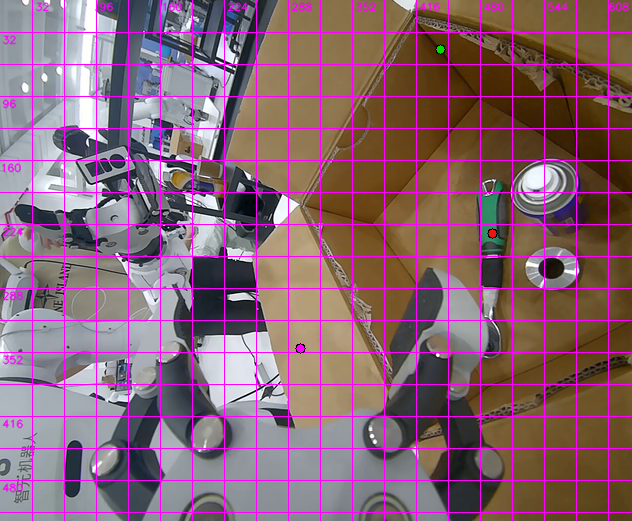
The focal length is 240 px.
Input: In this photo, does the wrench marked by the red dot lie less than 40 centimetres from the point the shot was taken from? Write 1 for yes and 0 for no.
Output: 1
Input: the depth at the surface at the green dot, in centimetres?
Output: 22.6 centimetres
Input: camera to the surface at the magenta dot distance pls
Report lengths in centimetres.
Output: 27.5 centimetres
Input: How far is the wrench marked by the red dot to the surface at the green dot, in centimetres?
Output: 20.3 centimetres
